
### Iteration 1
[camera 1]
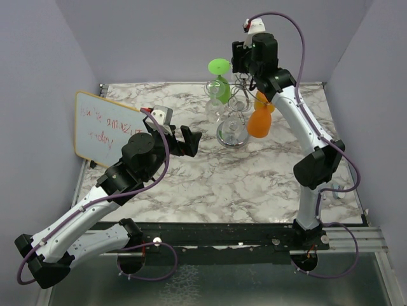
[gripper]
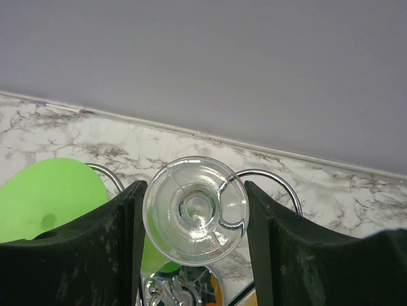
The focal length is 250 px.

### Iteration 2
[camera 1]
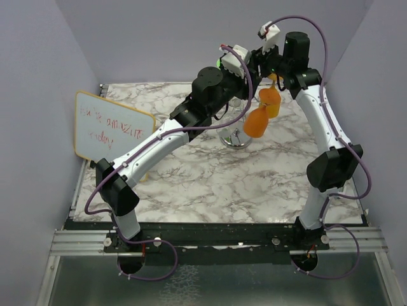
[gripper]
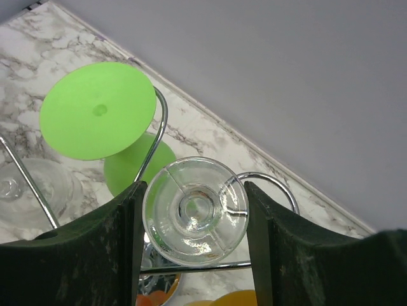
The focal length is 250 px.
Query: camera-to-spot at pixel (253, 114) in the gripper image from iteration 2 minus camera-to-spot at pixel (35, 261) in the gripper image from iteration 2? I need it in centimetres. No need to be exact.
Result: 44 cm
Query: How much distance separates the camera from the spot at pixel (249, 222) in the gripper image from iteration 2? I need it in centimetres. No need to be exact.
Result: 12 cm
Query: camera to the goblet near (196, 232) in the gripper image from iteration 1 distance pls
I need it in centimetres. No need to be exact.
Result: 12 cm
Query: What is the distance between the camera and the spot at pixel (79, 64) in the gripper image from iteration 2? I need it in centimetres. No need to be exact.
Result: 58 cm
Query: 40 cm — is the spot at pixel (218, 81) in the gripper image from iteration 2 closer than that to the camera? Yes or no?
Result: no
